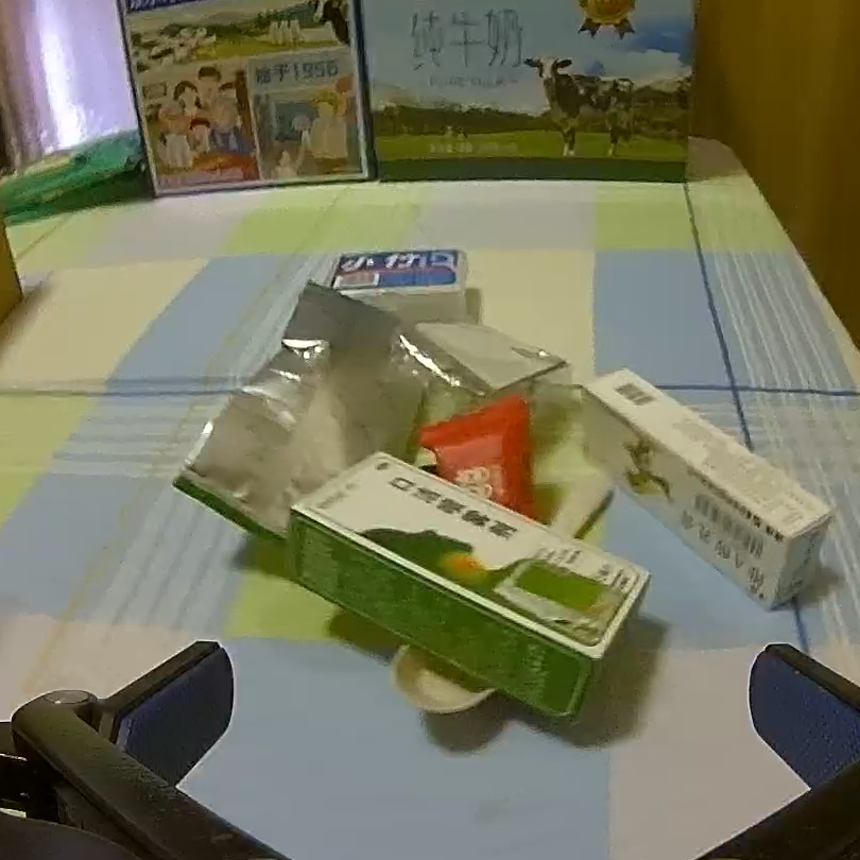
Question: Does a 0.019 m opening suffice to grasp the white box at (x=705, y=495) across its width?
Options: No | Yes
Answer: No

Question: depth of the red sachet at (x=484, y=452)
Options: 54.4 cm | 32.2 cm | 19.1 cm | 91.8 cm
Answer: 32.2 cm

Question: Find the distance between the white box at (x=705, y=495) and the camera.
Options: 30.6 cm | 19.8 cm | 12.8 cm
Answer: 30.6 cm

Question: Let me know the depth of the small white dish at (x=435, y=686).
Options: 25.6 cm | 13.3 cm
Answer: 25.6 cm

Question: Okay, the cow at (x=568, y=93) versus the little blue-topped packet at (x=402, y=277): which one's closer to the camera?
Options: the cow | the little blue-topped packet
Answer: the little blue-topped packet

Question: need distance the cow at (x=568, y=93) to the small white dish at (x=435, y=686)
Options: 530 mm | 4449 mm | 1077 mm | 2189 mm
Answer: 530 mm

